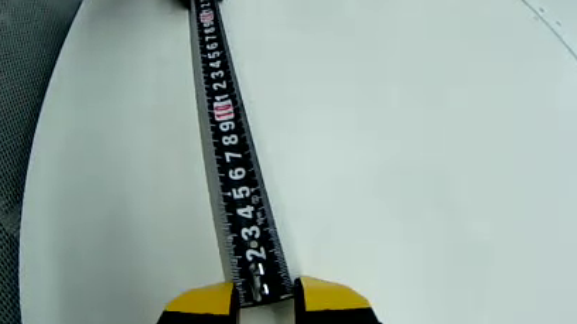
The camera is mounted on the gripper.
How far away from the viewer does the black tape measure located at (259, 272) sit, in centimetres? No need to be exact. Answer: 11
